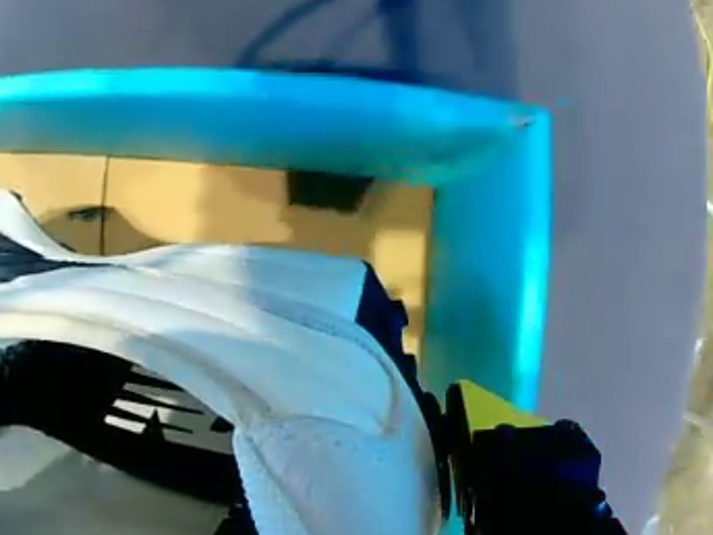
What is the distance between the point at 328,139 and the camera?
0.165 m

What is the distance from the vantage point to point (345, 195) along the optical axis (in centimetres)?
25.5

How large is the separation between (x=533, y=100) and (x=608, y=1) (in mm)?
120

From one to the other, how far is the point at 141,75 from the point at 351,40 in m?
0.171

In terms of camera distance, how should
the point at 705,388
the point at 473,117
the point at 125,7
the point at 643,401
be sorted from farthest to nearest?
the point at 705,388
the point at 643,401
the point at 125,7
the point at 473,117

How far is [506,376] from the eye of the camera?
135mm

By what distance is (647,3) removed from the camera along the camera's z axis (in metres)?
0.250

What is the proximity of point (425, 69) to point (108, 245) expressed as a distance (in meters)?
0.234

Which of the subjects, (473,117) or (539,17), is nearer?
(473,117)

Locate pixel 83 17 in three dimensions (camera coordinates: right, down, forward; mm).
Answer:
(-212, -172, 240)

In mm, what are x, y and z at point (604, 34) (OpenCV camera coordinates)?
(180, -171, 252)

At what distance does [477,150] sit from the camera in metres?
0.151

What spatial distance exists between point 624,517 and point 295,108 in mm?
408

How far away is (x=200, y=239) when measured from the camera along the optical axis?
10.05 inches

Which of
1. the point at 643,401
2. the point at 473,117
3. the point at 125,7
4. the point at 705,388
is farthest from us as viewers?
the point at 705,388

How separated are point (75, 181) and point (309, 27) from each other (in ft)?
0.613

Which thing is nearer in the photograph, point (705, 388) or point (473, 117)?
point (473, 117)

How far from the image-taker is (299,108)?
125 millimetres

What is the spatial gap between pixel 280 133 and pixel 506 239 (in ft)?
0.306

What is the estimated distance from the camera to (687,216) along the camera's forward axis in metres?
0.267

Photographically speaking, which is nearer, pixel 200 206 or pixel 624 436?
pixel 200 206

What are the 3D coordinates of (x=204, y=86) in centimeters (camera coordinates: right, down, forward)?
(-4.7, -5.1, 11.6)

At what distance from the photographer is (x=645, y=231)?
267 millimetres
